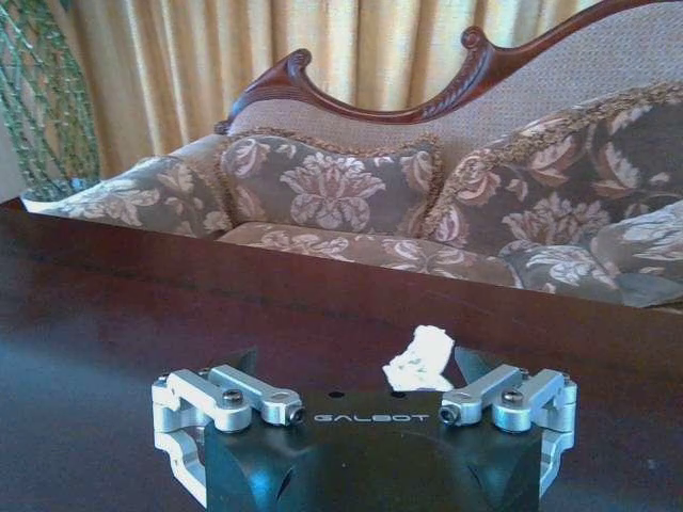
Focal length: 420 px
Query: Determine whether point <118, 248> is positioned at a distance of less than 80 centimetres from the camera. Yes or no?
Result: Yes.
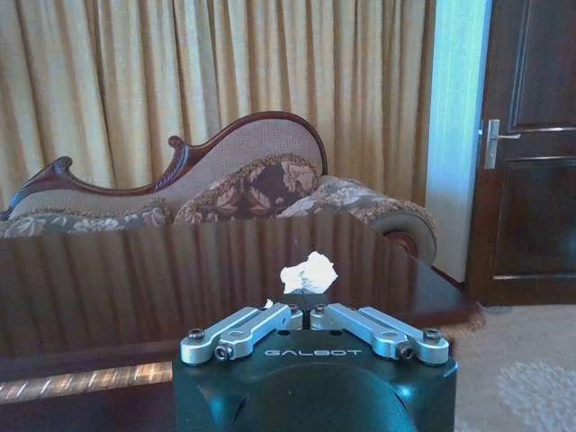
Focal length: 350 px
Query: Determine whether point <310, 21> is positioned at a distance of less than 400 centimetres from the camera. Yes or no?
Result: Yes.
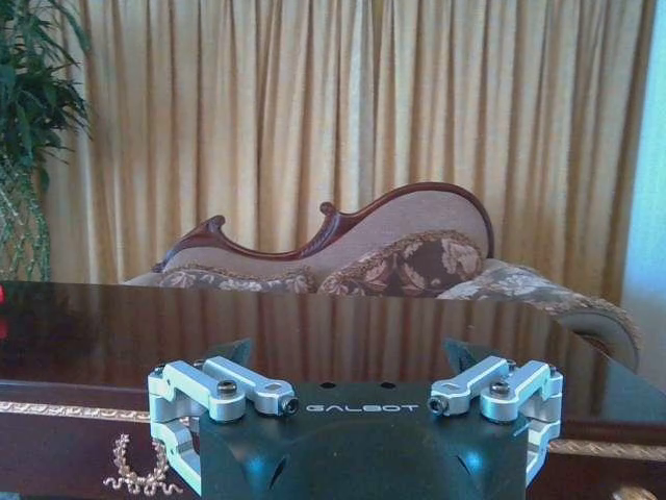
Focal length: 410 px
Query: Determine whether point <236, 74> is positioned at a distance of less than 120 centimetres from the camera. Yes or no?
Result: No.
